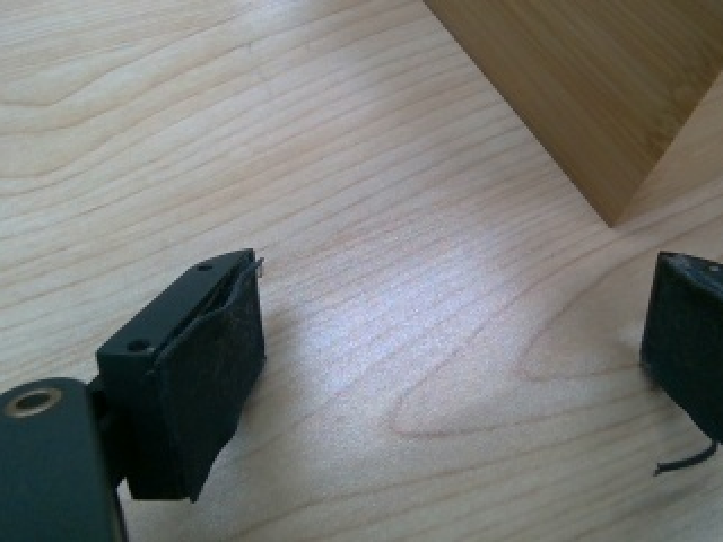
What's the camera's distance to point (606, 278)?
A: 6.3 centimetres
B: 10.5 centimetres
C: 3.8 centimetres
-> B
More than 10 centimetres between the camera and point (719, 387)?
A: No
B: Yes
-> A
What's the distance from my viewpoint to point (340, 278)?
A: 11.1 centimetres
B: 51.8 centimetres
C: 111.9 centimetres
D: 24.0 centimetres
-> A
Need to know how much deeper point (319, 179) is than point (147, 403).
A: 12.1 centimetres
B: 2.9 centimetres
C: 5.9 centimetres
-> C
How far does point (125, 506) lie from the point of view of this shot?
A: 14.7 centimetres
B: 5.4 centimetres
C: 8.9 centimetres
-> C
what depth is point (615, 163) at
A: 6.7 centimetres
B: 4.6 centimetres
C: 3.1 centimetres
D: 9.9 centimetres
-> D
Now find how far point (615, 163) is from point (319, 179).
A: 6.8 centimetres
B: 16.7 centimetres
C: 10.7 centimetres
D: 26.1 centimetres
-> A
